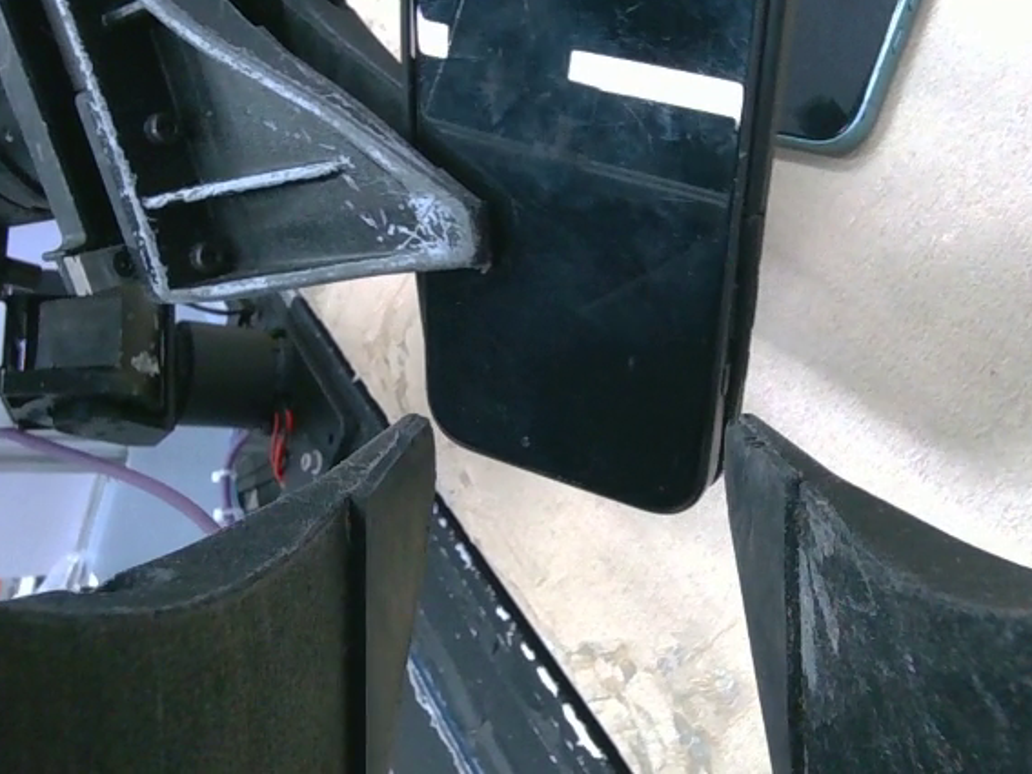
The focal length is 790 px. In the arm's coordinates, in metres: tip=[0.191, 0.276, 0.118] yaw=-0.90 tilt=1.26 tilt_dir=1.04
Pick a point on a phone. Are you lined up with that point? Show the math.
Phone: at (592, 40)
Going straight down, the gripper lands at: (637, 435)
Offset right in the picture ≈ 0.020 m (measured parallel to the ground, though from here the point appears left of the landing spot)
Offset up in the picture ≈ 0.066 m
Picture right, in the arm's axes = (cos(yaw), sin(yaw)) = (cos(-0.90), sin(-0.90)) = (0.622, -0.783)
Picture up, in the arm's axes = (-sin(yaw), cos(yaw)) = (0.783, 0.622)
Move = offset right · picture right + offset up · picture up = 0.020 · (0.622, -0.783) + 0.066 · (0.783, 0.622) = (0.064, 0.025) m
Goal = tip + move = (0.191, 0.276) + (0.064, 0.025) = (0.255, 0.301) m
Distance to move = √(0.064² + 0.025²) = 0.069 m
Lined up (within 0.02 m)? 0.069 ≥ 0.02, so no
